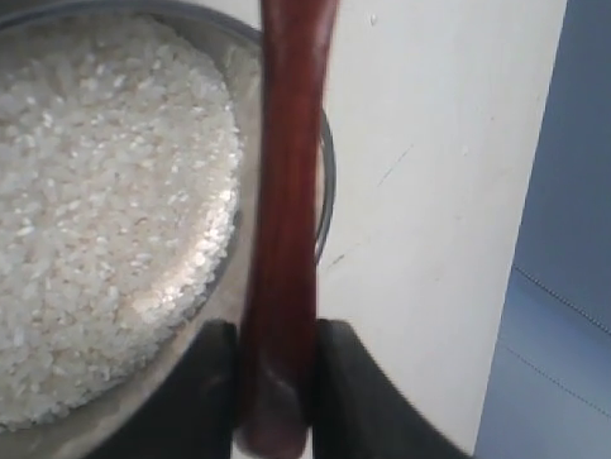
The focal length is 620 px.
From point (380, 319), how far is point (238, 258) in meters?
0.20

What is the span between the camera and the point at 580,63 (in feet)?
2.09

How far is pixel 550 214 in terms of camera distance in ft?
2.64

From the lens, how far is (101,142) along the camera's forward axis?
15.7 centimetres

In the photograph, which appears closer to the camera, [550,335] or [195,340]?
[195,340]

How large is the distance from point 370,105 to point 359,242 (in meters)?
0.08

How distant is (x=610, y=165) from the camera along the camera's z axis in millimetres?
692

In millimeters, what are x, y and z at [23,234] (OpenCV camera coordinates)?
(-70, 1, 154)

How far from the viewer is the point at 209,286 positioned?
0.676ft

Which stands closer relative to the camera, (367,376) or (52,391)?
(367,376)

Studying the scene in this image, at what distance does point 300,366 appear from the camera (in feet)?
0.35

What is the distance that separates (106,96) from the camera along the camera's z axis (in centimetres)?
14.9

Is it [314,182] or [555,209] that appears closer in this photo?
[314,182]

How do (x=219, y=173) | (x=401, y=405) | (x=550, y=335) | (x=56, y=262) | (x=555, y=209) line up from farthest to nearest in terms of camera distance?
(x=550, y=335), (x=555, y=209), (x=219, y=173), (x=56, y=262), (x=401, y=405)

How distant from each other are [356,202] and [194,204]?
137 millimetres

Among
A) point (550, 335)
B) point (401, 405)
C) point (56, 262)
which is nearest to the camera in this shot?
point (401, 405)

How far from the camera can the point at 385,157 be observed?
307 mm

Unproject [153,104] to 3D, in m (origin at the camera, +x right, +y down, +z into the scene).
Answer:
(-0.039, -0.033, 0.159)

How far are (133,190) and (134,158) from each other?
1.0 centimetres

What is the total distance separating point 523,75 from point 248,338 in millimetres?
302

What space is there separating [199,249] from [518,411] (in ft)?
3.04

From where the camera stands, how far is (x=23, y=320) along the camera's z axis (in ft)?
0.53

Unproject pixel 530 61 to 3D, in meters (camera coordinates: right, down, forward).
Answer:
(0.127, -0.095, 0.355)
